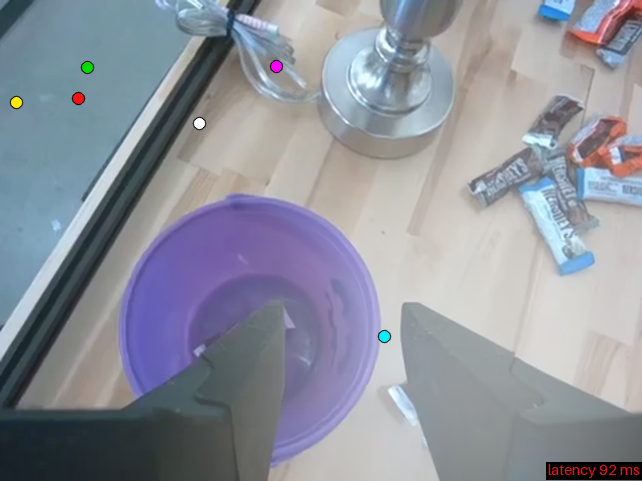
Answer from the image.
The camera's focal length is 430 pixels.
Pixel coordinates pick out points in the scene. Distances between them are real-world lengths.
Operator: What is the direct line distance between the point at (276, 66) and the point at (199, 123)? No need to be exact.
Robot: 91 millimeters
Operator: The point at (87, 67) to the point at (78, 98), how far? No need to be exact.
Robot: 118 millimeters
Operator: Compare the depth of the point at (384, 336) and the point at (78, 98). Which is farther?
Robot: the point at (78, 98)
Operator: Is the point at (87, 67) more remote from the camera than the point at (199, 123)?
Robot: yes
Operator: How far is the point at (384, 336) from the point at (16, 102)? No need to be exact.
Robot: 1455 millimeters
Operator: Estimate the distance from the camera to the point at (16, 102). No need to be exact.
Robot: 1297 millimeters
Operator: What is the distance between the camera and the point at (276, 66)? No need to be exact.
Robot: 414 millimeters
